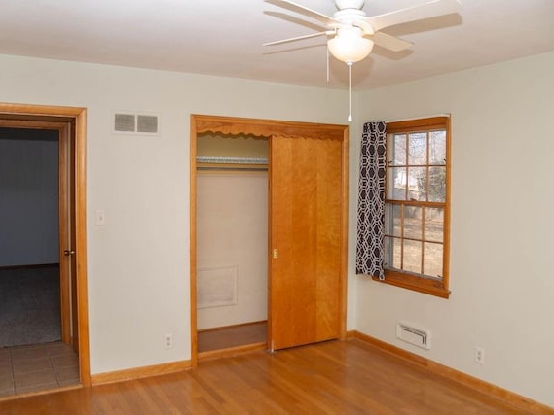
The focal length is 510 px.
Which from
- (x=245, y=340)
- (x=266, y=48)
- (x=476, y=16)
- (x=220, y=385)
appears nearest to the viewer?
(x=476, y=16)

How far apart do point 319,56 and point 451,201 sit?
159cm

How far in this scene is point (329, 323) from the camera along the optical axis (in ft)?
16.6

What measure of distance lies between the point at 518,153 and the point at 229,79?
2362mm

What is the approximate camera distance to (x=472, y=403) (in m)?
3.69

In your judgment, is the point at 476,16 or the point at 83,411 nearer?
the point at 476,16

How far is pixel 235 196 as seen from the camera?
5.35 meters

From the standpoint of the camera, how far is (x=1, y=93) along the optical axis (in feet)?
11.6

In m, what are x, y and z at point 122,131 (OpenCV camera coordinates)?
(-1.21, -0.59, 3.98)

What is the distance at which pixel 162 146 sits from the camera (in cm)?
414

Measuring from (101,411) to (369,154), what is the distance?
3069 millimetres

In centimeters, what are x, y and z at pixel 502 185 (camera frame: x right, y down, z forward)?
(166, -16, 376)

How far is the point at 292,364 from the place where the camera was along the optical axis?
4.43 m

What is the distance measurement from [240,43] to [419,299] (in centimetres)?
266

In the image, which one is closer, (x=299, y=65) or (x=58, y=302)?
(x=299, y=65)

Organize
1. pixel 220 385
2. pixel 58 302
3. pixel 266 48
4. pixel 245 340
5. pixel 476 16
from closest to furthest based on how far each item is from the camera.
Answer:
pixel 476 16 → pixel 266 48 → pixel 220 385 → pixel 245 340 → pixel 58 302

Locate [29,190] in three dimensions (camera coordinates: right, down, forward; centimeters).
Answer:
(-431, -31, 882)

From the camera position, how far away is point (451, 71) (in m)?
4.07

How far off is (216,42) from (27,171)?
6.85 metres

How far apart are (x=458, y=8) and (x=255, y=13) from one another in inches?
41.7

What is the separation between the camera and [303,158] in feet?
15.8

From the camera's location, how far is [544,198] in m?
3.49

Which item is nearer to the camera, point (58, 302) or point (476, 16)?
point (476, 16)
